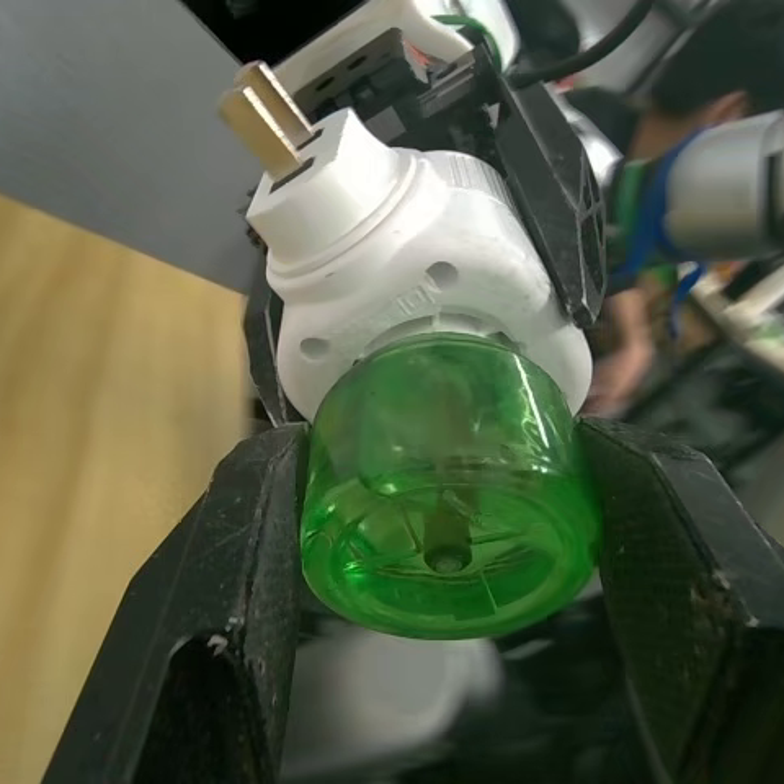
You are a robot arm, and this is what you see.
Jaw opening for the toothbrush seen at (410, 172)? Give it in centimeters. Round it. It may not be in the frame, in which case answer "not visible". not visible
Give the pixel coordinates of a green liquid bottle. It may not be in the frame, in which case answer "not visible". (443, 487)
